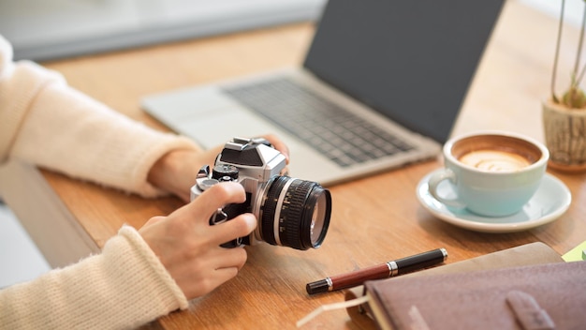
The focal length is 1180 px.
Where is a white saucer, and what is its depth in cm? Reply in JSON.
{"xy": [516, 222], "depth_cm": 108.7}
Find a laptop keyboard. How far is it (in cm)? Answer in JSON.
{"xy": [317, 121], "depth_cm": 132.7}
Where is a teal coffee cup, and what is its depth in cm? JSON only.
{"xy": [490, 172], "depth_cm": 106.6}
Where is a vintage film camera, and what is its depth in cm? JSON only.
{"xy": [268, 196], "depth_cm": 102.4}
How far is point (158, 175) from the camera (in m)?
1.19
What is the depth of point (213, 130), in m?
1.31
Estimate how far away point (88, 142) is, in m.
1.23
